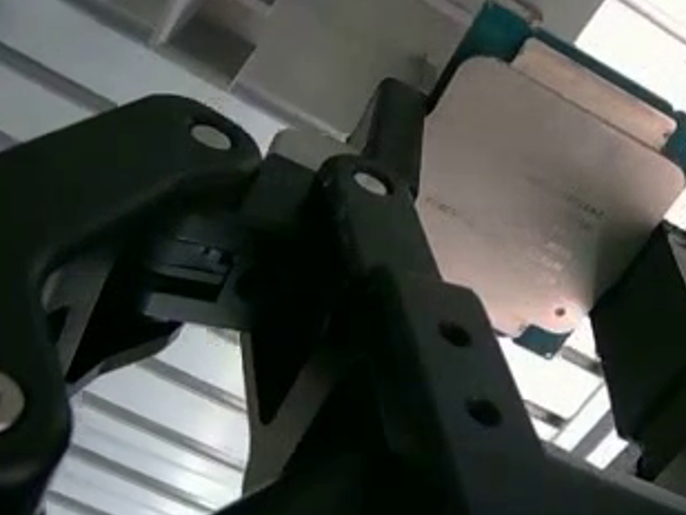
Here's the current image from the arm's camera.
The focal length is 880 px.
In this photo, of the spot at (x=260, y=394) and the cpu at (x=545, y=163), the more distant one is the cpu at (x=545, y=163).
The camera's distance to the spot at (x=660, y=442) is greater than its distance to the spot at (x=94, y=218) by 3.0 centimetres.
Looking at the spot at (x=684, y=254) and the spot at (x=52, y=440), the one further back is the spot at (x=684, y=254).
Of the spot at (x=56, y=263) and the spot at (x=269, y=211), nearest the camera position is the spot at (x=56, y=263).
